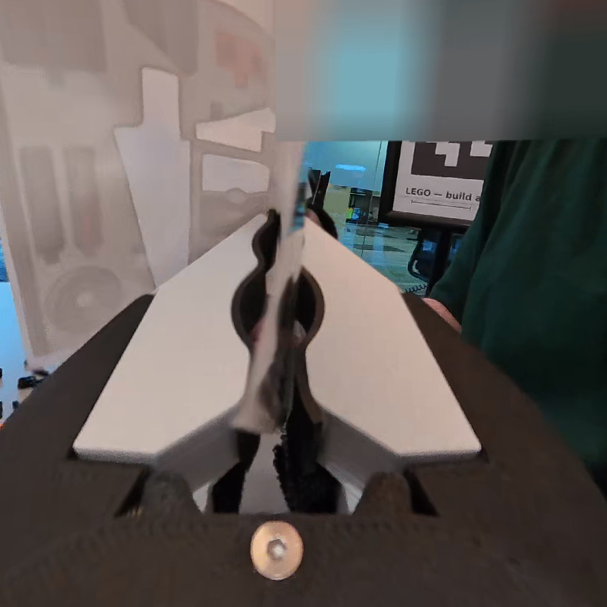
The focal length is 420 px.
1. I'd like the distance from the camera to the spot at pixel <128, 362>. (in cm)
7.8 cm
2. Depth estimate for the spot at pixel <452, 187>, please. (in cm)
72.4 cm
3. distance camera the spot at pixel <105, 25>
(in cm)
9.8 cm
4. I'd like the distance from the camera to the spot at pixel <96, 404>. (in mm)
71 mm
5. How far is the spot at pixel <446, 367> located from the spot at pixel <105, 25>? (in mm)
114 mm
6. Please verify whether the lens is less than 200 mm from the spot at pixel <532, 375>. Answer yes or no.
no
